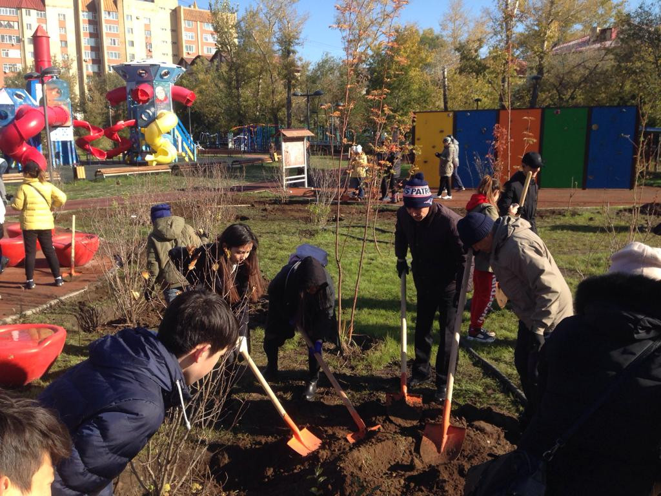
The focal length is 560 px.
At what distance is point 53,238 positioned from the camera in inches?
341

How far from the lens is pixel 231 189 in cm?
1698

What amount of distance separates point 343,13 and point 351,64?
447 millimetres

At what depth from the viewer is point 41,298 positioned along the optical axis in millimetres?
6781

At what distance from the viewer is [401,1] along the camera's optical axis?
16.3ft

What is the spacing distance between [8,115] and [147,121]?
5.60 meters

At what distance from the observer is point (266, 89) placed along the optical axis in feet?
109

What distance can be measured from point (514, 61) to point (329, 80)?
2912 centimetres

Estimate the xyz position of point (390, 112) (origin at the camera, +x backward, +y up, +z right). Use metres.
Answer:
(-5.75, 1.38, 0.61)

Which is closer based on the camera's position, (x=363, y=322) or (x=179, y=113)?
(x=363, y=322)

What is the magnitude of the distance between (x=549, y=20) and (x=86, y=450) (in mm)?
30041

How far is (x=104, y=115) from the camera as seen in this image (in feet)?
140

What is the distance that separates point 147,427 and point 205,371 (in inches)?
13.4

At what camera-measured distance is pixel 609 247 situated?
799 cm

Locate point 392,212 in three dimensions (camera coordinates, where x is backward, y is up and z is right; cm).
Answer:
(-1288, 82, 141)

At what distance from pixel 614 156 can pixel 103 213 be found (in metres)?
15.1

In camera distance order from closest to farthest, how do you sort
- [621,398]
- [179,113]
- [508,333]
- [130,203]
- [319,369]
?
1. [621,398]
2. [319,369]
3. [508,333]
4. [130,203]
5. [179,113]

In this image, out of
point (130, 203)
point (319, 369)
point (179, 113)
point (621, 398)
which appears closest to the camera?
point (621, 398)

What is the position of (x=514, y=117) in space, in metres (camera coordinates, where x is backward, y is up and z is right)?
(-18.03, 4.17, 5.91)

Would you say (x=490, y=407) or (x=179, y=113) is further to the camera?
(x=179, y=113)

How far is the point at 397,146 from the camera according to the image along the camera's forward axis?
6164 mm

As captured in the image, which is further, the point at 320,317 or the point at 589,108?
the point at 589,108

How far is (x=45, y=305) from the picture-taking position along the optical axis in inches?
251
